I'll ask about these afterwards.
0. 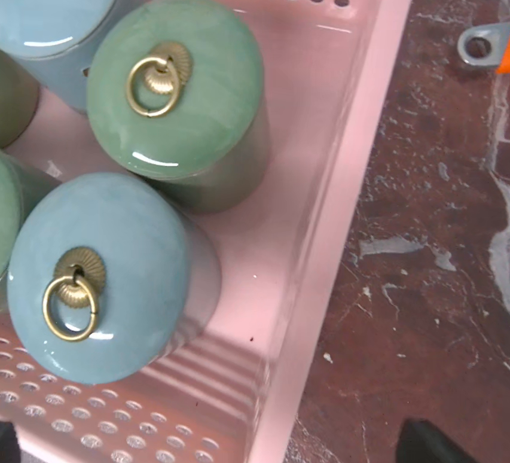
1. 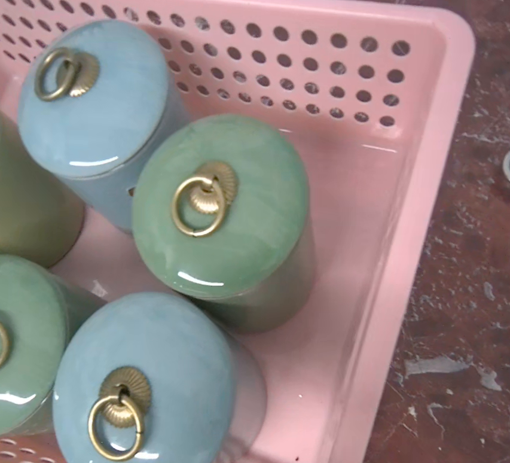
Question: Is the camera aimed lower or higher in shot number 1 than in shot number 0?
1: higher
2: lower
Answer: 1

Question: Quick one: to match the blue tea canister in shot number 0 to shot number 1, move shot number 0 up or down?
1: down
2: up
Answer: 1

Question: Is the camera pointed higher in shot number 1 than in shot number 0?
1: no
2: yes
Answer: 2

